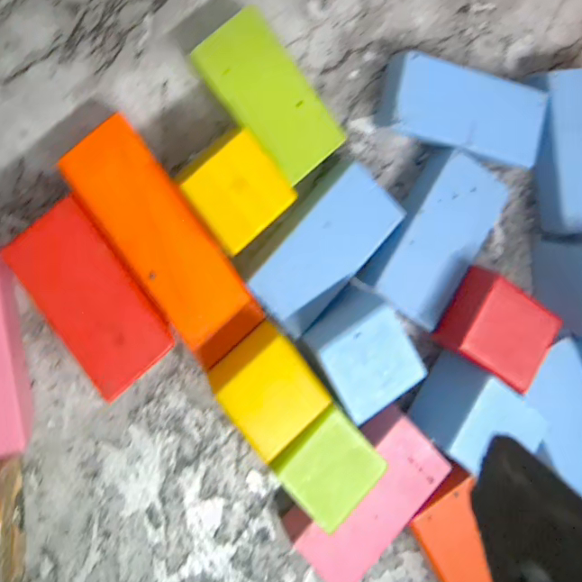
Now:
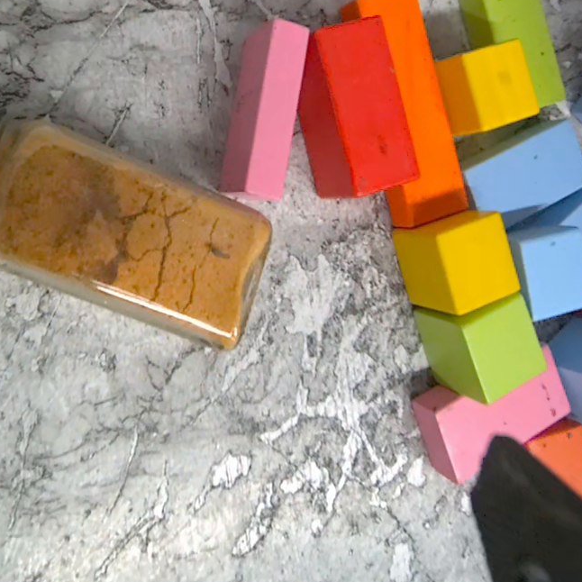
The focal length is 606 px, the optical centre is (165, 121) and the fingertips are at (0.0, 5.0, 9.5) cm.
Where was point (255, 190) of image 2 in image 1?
out of view
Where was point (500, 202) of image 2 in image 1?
[296, 298]
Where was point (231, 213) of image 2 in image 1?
out of view
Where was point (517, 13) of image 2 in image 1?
[253, 77]
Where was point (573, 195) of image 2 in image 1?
[385, 242]
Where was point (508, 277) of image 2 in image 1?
[314, 394]
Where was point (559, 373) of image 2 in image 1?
[426, 440]
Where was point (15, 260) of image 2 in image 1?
out of view
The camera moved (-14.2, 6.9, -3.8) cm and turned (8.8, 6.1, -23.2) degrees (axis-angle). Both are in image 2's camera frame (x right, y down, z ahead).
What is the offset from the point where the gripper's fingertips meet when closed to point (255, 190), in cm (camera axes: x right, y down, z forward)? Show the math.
In image 1: out of view, so can't triangulate
Estimated depth ≈ 20.4 cm
Right of the camera = (x − centre x) × depth ÷ focal length = (255 − 165) × 20.4 ÷ 606 = 3.0 cm
Down from the camera = (y − centre y) × depth ÷ focal length = (190 − 121) × 20.4 ÷ 606 = 2.3 cm
Offset = (right, down, depth) − fingertips = (3.0, 2.3, 20.4) − (0.0, 5.0, 9.5) = (3.0, -2.7, 10.9) cm
Is that point where the fingertips would close? no
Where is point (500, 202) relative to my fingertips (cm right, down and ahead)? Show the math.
In image 1: (296, 298)
Lens distortion: small
With the camera's turn undone = (296, 298) rotated by (-8.8, -6.1, 23.2) degrees = (134, 427)
Disparity in x = 134 − 500 = -366 px
Pixels from centre = 134 − 165 = -31 px
Depth = (focal length × move right − pixels from centre × move ahead) ÷ disparity = (606 × (-14.2) − (-31) × (-3.8)) ÷ (-366) = (-8605.2 − 117.8) ÷ (-366) = -8723 ÷ (-366) = 23.8 cm
Right of the camera ≈ 13.1 cm
Down from the camera ≈ 3.0 cm
Offset = (right, down, depth) − fingertips = (13.1, 3.0, 23.8) − (0.0, 5.0, 9.5) = (13.1, -2.0, 14.3) cm
Is that point where the fingertips would close? no
